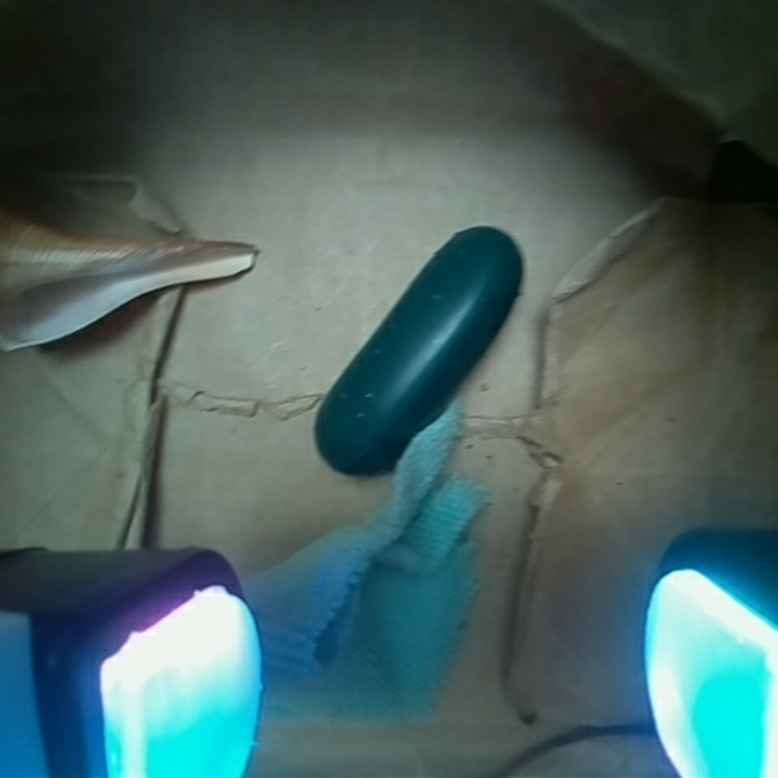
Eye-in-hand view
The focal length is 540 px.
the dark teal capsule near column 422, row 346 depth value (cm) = 13
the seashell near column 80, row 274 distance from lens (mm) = 123
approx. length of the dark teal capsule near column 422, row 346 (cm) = 7
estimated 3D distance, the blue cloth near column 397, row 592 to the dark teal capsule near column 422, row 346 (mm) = 62
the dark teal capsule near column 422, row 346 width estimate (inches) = 1
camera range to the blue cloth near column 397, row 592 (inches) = 5
